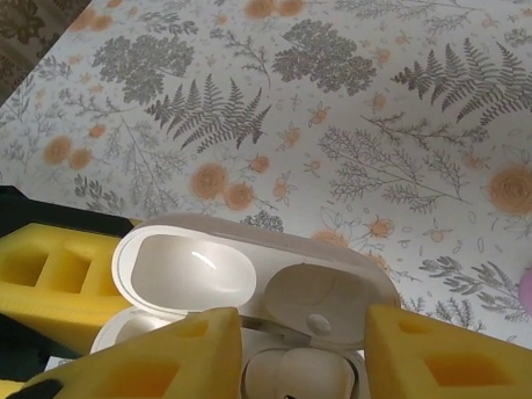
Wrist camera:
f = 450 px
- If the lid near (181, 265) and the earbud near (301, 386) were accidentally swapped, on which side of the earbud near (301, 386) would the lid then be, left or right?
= right
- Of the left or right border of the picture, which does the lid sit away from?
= right
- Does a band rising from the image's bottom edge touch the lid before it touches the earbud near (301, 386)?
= no
